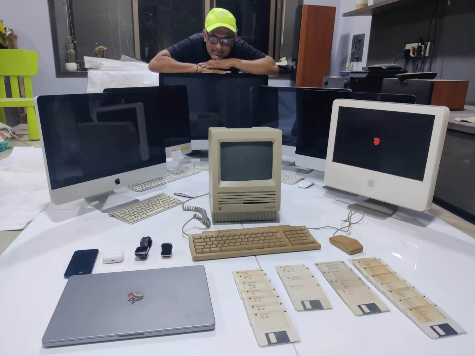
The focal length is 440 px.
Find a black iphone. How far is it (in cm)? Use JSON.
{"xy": [82, 262], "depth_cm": 125.8}
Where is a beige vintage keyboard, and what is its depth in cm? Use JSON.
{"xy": [250, 242], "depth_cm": 136.7}
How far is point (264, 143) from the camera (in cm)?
152.8
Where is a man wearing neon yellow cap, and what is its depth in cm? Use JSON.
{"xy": [214, 51], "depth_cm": 272.0}
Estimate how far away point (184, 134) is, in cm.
208.8
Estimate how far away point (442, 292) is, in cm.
119.1
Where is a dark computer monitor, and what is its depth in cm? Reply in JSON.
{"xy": [101, 144], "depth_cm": 157.5}
